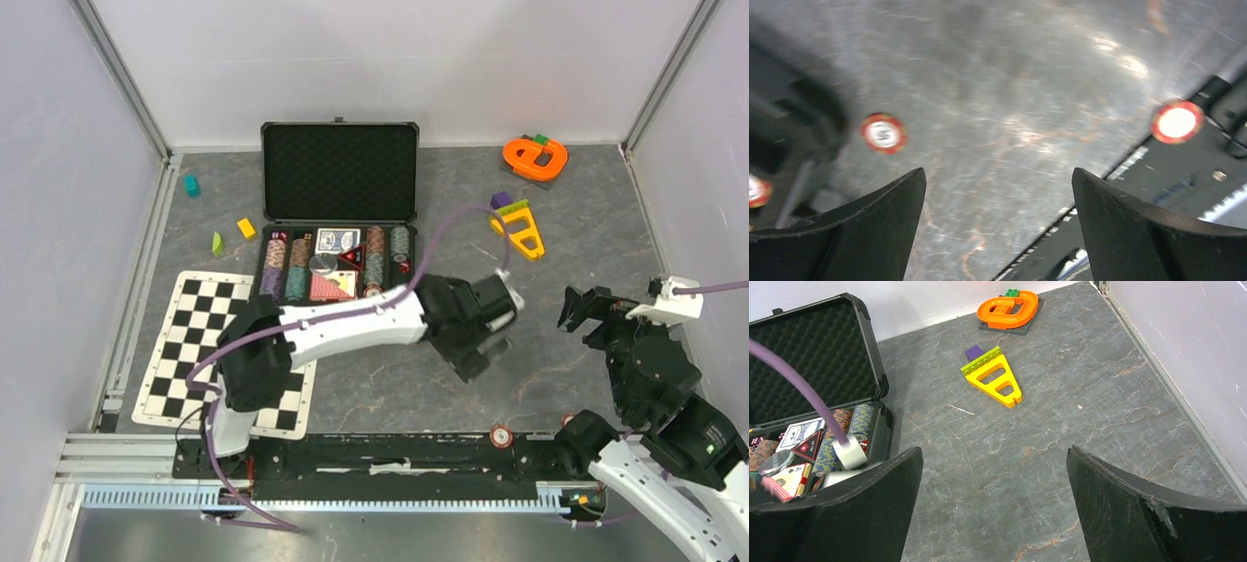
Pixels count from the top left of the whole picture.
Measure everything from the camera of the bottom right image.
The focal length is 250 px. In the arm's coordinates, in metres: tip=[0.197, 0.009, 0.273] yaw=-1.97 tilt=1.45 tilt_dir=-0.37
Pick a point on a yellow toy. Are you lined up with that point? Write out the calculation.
Yellow toy: pixel (992, 377)
Spot straight below the gripper: (1038, 528)
Error right in the image ≈ -0.070 m
Error up in the image ≈ 0.302 m
Image right, in the arm's axes = (cos(yaw), sin(yaw)) = (cos(-1.97), sin(-1.97)) = (-0.389, -0.921)
Image up, in the arm's axes = (-sin(yaw), cos(yaw)) = (0.921, -0.389)
Move = error right × image right + error up × image up = -0.070 × (-0.389, -0.921) + 0.302 × (0.921, -0.389) = (0.305, -0.053) m
New position = tip + move = (0.197, 0.009) + (0.305, -0.053) = (0.502, -0.044) m
Length of the move = √(0.305² + (-0.053)²) = 0.310 m
Lined up (within 0.02 m)? 0.310 ≥ 0.02, so no
